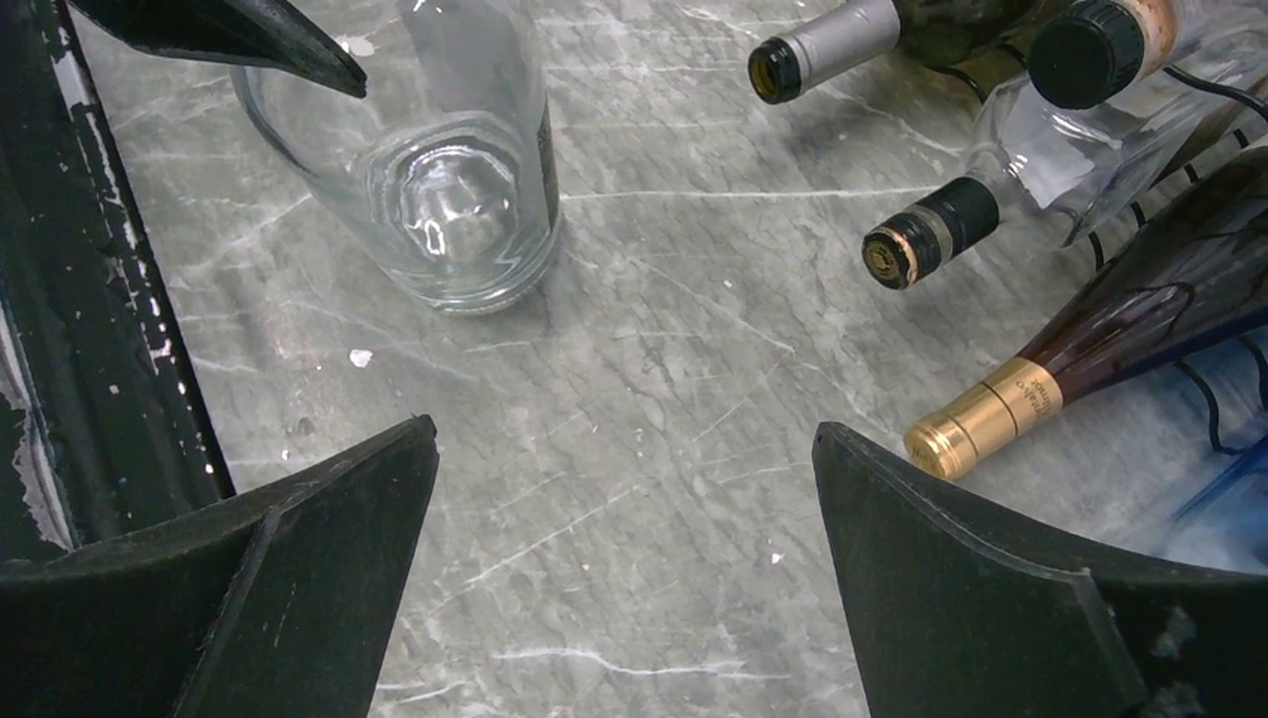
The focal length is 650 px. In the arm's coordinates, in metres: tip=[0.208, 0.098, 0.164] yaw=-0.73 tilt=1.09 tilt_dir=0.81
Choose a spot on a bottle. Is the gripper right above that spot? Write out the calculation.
Bottle: at (1173, 298)
Going straight down, the gripper lands at: (613, 470)
Gap right in the picture ≈ 0.246 m
Gap up in the picture ≈ 0.073 m
Picture right, in the arm's axes = (cos(yaw), sin(yaw)) = (cos(-0.73), sin(-0.73)) = (0.745, -0.667)
Picture up, in the arm's axes = (-sin(yaw), cos(yaw)) = (0.667, 0.745)
Move = gap right × picture right + gap up × picture up = 0.246 × (0.745, -0.667) + 0.073 × (0.667, 0.745) = (0.232, -0.110) m
Target = tip + move = (0.208, 0.098) + (0.232, -0.110) = (0.440, -0.012) m
Distance to move = √(0.232² + (-0.110)²) = 0.257 m
Lined up (within 0.02 m)? 0.257 ≥ 0.02, so no
